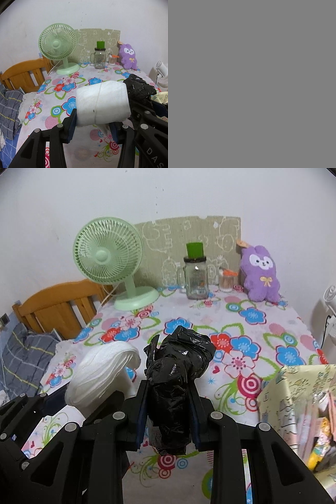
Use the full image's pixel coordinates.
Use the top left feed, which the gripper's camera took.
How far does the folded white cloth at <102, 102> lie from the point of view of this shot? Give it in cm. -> about 8.8 cm
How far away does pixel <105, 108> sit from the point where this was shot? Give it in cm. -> about 8.4 cm
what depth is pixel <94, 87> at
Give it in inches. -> about 4.3 in
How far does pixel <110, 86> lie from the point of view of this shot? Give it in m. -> about 0.098 m
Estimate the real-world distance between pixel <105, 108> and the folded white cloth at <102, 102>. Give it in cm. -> about 0.8 cm
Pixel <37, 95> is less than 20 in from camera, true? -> yes
